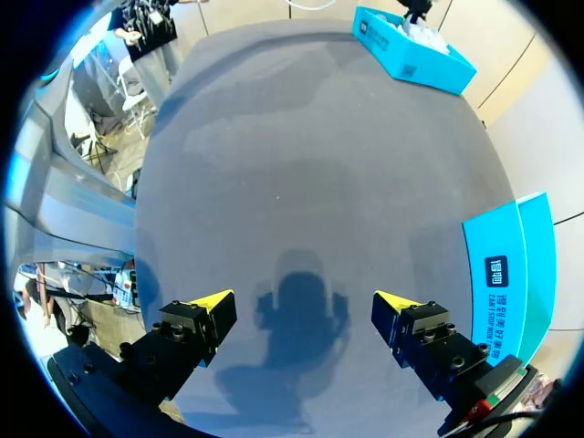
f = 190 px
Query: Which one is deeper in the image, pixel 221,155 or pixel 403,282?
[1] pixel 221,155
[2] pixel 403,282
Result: [1]
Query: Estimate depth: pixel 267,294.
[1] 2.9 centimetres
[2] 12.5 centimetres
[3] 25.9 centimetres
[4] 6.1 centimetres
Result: [3]
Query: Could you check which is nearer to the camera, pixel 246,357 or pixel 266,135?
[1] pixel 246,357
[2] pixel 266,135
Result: [1]
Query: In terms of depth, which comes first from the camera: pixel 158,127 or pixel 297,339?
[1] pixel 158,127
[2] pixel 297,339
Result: [2]
